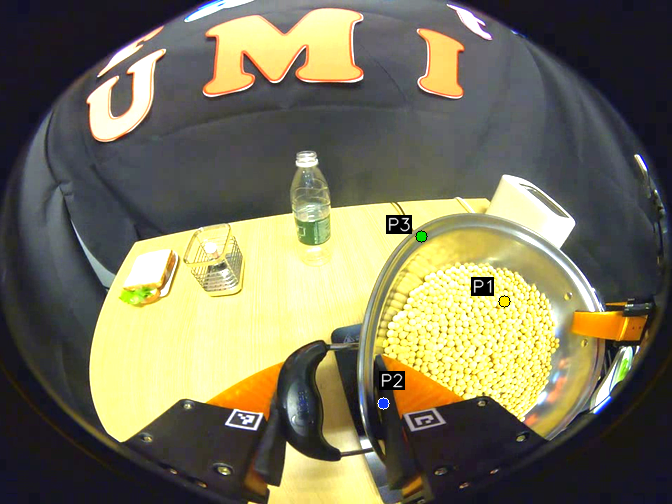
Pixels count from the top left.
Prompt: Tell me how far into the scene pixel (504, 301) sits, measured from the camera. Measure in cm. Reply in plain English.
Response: Estimated at 17.4 centimeters.

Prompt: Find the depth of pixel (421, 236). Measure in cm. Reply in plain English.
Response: Approximately 15.9 centimeters.

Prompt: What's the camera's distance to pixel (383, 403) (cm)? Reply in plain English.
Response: About 7.9 centimeters.

